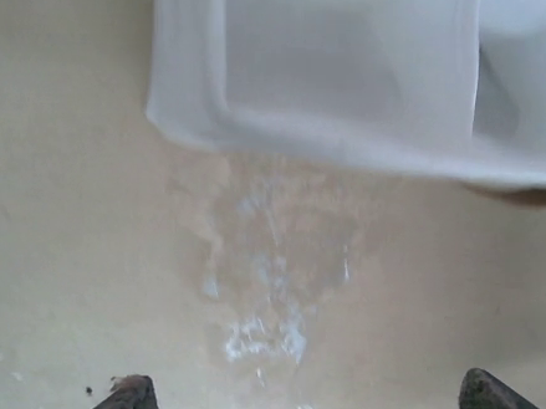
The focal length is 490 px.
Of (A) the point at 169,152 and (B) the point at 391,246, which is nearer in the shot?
(A) the point at 169,152

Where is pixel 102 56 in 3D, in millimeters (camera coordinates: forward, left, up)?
(191, 65, 56)

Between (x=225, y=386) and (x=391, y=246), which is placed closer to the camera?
(x=225, y=386)

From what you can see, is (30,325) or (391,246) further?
(391,246)

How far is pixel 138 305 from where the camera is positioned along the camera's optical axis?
207mm

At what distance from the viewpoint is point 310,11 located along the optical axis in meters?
0.216

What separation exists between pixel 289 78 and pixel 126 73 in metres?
0.068

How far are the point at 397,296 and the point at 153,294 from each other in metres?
0.131

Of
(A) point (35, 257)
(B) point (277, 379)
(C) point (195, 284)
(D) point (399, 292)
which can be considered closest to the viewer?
(A) point (35, 257)

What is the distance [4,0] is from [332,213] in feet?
0.515

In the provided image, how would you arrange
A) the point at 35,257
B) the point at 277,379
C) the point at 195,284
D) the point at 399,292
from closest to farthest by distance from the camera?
the point at 35,257, the point at 195,284, the point at 277,379, the point at 399,292

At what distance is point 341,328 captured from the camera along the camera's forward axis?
0.817 feet

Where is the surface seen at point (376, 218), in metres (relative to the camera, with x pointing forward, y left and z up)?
(0.249, -0.054, -0.007)

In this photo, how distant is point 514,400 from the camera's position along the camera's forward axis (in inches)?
2.84

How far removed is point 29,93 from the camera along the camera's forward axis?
183 mm

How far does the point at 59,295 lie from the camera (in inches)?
7.66

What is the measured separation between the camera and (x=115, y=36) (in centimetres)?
19.2

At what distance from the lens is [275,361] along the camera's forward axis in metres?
0.236

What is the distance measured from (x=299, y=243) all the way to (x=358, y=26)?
0.340 ft

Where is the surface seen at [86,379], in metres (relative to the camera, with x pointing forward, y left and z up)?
(0.202, 0.078, -0.073)

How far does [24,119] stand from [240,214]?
0.302 feet

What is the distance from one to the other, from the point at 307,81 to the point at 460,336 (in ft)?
0.587

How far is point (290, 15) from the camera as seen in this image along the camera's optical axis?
214 millimetres
